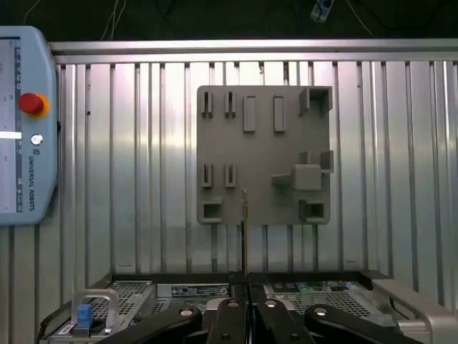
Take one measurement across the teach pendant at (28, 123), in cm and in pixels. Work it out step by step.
Physical size ≈ 29.4 cm
Opposite edges: (28, 26), (28, 224)
Size in pixels = 224 - 26 = 198 px
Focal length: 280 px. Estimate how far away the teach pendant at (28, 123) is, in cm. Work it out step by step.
Depth = focal length · physical size / size in pixels = 280 · 29.4 / 198 = 41.6 cm
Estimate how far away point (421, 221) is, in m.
0.446
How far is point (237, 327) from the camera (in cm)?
9.7
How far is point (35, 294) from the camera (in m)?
0.434
